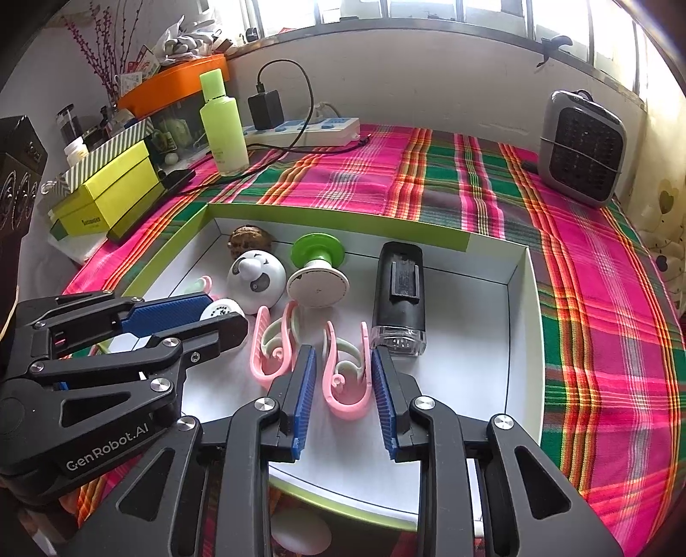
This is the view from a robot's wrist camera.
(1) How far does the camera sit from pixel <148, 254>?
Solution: 227 mm.
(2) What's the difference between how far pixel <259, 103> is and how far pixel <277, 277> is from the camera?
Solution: Pixel <259, 103> is farther by 180 mm.
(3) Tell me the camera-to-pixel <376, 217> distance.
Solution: That's 152 mm.
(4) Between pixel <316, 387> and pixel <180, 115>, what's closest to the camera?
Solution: That's pixel <316, 387>.
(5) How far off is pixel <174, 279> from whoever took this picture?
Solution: 179 mm from the camera.
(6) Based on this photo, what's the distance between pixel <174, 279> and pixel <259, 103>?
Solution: It comes to 327 mm.
